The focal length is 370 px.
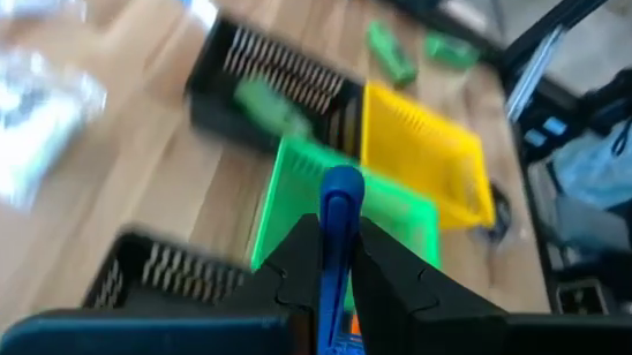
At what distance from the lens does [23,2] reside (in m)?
0.28

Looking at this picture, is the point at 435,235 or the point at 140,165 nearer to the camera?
the point at 140,165

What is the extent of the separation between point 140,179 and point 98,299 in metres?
0.11

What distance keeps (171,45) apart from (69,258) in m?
0.21

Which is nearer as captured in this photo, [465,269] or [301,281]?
[301,281]

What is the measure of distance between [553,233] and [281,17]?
0.47 meters

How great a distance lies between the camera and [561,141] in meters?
0.76

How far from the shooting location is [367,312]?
8.6 centimetres

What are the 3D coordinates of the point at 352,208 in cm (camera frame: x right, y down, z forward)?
(0.9, 0.8, 9.3)

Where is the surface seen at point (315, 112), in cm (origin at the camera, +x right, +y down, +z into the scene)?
(-0.1, -6.8, 39.5)

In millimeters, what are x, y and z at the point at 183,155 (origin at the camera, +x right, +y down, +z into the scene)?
(-108, -18, 301)

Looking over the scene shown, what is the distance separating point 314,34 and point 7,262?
38.9 cm

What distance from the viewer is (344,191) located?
9.1 centimetres

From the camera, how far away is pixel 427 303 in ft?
0.20

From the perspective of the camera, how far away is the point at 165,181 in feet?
0.93

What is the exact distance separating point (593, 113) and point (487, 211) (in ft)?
1.74

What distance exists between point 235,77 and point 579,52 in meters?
3.50

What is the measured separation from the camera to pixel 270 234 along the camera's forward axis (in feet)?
0.93

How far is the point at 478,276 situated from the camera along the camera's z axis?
39.7 cm

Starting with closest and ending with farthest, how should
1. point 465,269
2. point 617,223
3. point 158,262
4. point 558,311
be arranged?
point 158,262 → point 465,269 → point 558,311 → point 617,223

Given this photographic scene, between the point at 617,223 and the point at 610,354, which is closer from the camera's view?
the point at 610,354

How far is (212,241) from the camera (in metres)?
0.28

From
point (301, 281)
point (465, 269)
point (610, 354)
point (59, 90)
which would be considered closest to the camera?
point (610, 354)
